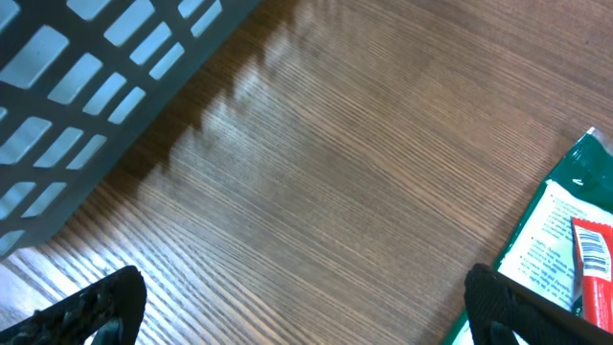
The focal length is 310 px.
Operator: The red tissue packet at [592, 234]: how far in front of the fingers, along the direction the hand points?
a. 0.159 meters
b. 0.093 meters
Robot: b
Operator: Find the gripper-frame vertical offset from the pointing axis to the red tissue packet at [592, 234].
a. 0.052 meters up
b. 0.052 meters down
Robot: b
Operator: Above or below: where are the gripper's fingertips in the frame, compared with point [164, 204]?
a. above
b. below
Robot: b
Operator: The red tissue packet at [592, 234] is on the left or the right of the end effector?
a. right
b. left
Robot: a
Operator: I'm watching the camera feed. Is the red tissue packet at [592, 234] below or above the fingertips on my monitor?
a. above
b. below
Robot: a
